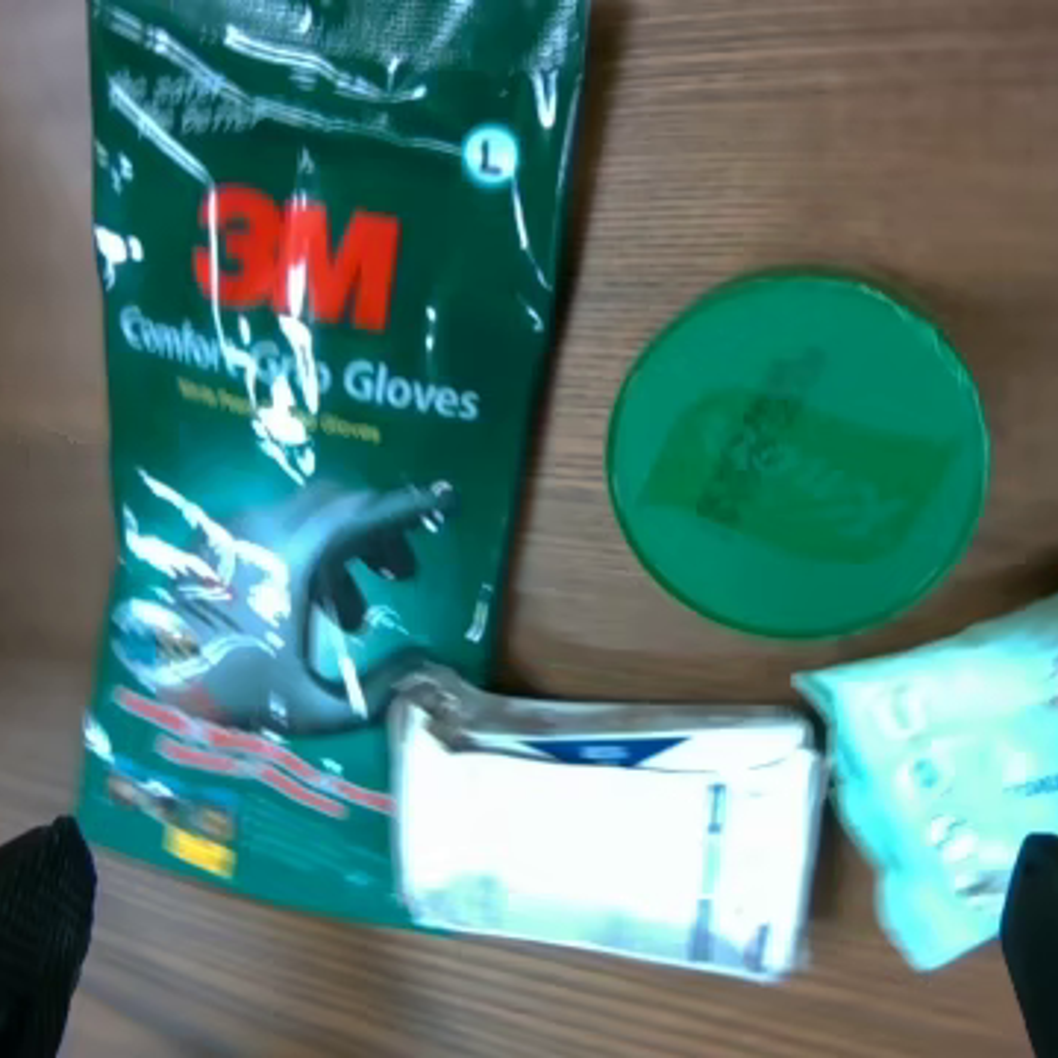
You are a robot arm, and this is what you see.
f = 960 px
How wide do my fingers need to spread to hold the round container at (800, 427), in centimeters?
6.4 cm
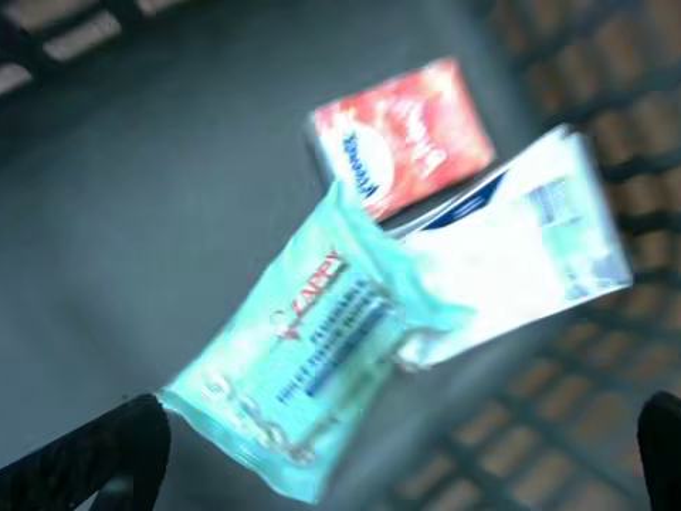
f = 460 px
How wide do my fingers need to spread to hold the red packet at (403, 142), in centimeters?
7.2 cm
